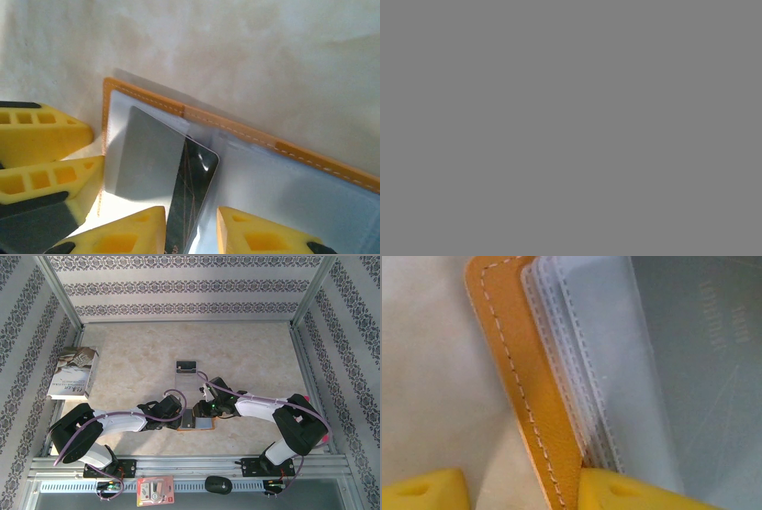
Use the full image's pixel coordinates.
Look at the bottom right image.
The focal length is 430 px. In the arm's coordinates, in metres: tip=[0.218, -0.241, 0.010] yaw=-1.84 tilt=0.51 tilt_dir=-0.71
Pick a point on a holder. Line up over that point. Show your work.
Holder: at (506, 340)
Going straight down, the gripper lands at: (517, 487)
Gap right in the picture ≈ -0.004 m
Gap up in the picture ≈ 0.033 m
Picture right, in the arm's axes = (cos(yaw), sin(yaw)) = (cos(-1.84), sin(-1.84)) = (-0.266, -0.964)
Picture up, in the arm's axes = (-sin(yaw), cos(yaw)) = (0.964, -0.266)
Move = gap right × picture right + gap up × picture up = -0.004 × (-0.266, -0.964) + 0.033 × (0.964, -0.266) = (0.033, -0.005) m
Goal = tip + move = (0.218, -0.241) + (0.033, -0.005) = (0.251, -0.246) m
Length of the move = √(0.033² + (-0.005)²) = 0.033 m
Lined up before moving (within 0.02 m)? 0.033 ≥ 0.02, so no
